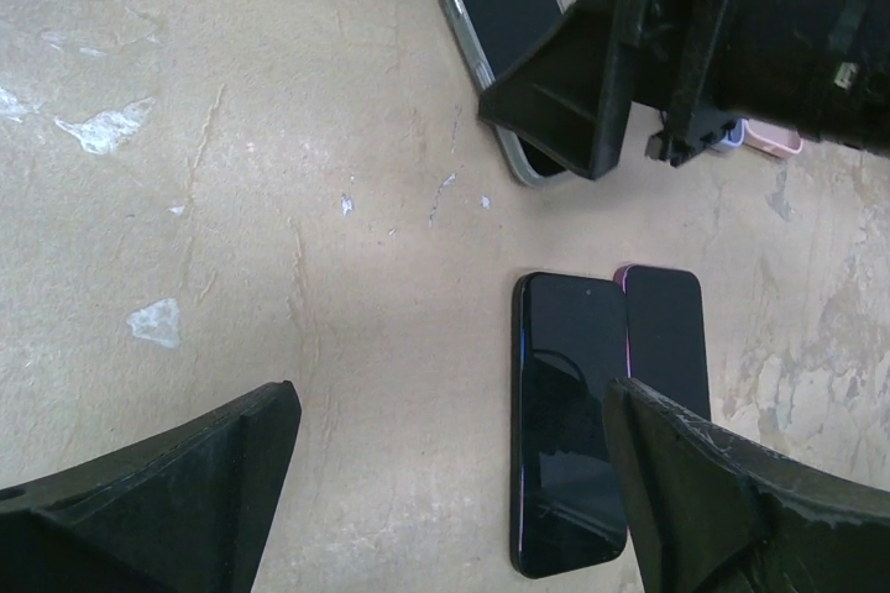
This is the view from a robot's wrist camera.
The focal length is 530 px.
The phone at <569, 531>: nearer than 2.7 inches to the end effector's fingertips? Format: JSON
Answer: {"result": false}
